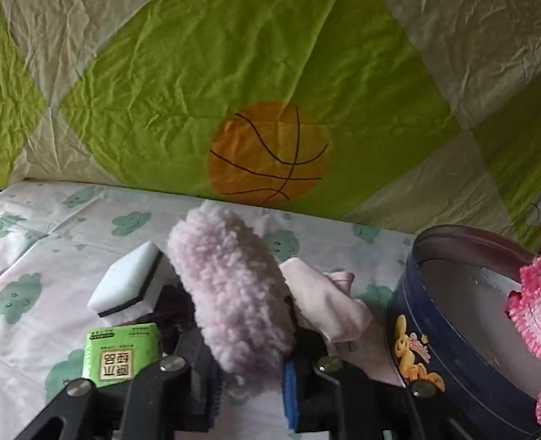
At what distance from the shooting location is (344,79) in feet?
1.016

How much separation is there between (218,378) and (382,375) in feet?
0.578

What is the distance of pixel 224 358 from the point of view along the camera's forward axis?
0.260 ft

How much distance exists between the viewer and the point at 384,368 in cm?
20.9

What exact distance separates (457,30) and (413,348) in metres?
0.347

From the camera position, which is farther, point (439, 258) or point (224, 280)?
point (439, 258)

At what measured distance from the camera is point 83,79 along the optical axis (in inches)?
12.58

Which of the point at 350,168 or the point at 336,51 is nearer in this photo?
the point at 336,51

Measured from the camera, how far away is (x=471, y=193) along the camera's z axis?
38.7 cm

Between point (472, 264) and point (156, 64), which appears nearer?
point (156, 64)

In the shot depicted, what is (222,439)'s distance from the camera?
147 millimetres

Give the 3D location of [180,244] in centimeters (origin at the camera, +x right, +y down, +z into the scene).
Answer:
(-2.9, 0.8, 9.6)

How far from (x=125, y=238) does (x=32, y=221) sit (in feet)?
0.490

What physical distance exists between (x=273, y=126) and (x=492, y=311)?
0.333 meters

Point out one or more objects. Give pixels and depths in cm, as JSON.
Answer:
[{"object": "crumpled green-and-cream hanging bedsheet", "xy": [260, 51], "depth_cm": 30.1}]

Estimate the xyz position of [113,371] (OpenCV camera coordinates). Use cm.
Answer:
(-8.8, 8.7, 14.3)

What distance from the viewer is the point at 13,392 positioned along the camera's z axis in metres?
0.128

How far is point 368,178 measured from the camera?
38.3 centimetres
